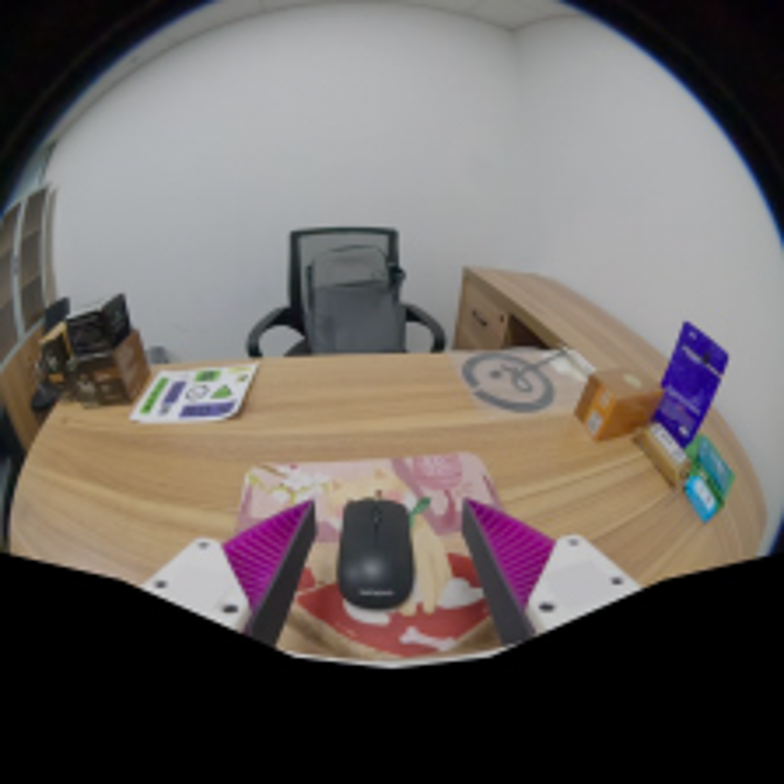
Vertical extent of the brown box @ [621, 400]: 3.1 inches
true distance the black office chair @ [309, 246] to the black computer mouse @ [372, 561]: 43.7 inches
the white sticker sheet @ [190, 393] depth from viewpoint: 15.5 inches
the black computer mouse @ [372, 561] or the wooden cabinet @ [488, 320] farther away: The wooden cabinet
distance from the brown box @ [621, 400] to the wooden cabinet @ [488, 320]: 30.4 inches
